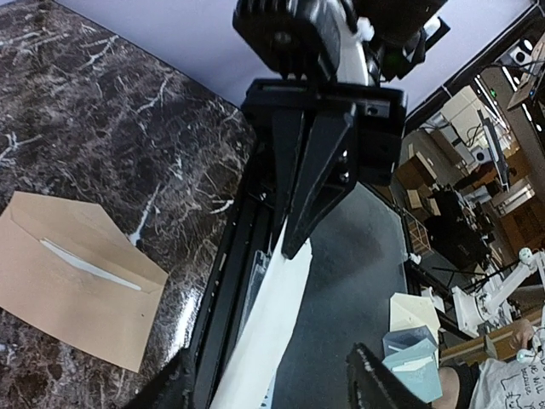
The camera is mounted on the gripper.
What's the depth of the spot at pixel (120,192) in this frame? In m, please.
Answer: ~0.364 meters
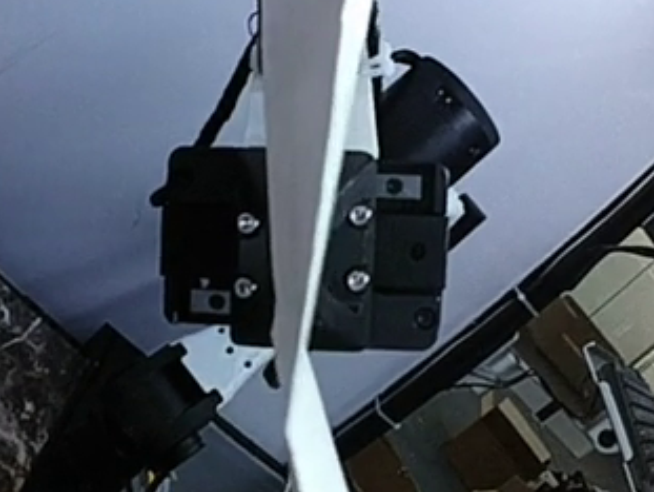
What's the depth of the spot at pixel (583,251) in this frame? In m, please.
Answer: ~0.741 meters
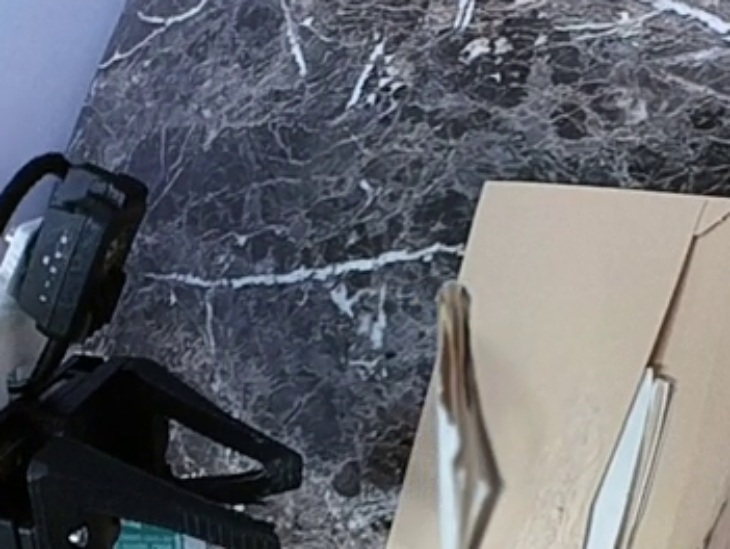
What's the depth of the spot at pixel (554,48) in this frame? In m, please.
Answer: ~0.283 meters
